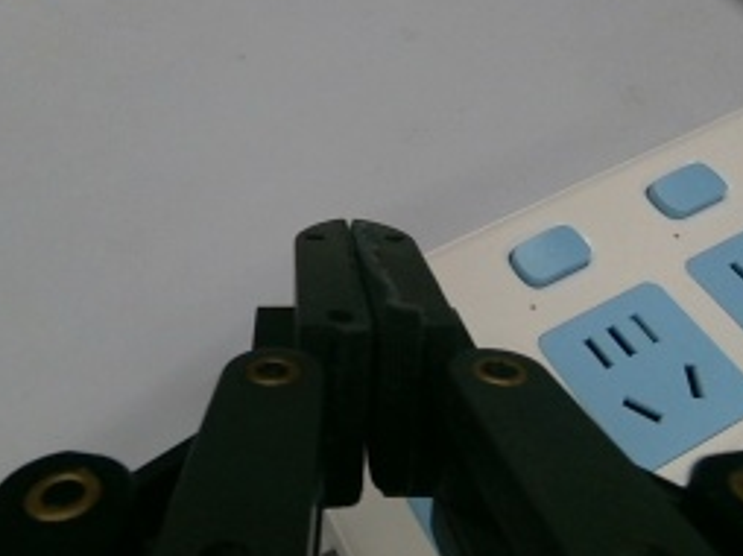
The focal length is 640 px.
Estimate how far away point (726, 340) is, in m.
0.139
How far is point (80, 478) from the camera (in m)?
0.061
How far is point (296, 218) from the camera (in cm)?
20.0
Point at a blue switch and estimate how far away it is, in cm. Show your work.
Location: (551, 256)
Edge pixels: (539, 234), (560, 275)
Apparent size = √((560 - 539)² + (275 - 234)²) = 46 px
Real size ≈ 1.1 cm
Depth = focal length × real size / apparent size = 640 × 1.1 / 46 = 15.3 cm
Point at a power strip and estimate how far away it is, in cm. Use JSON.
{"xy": [706, 285], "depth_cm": 14.6}
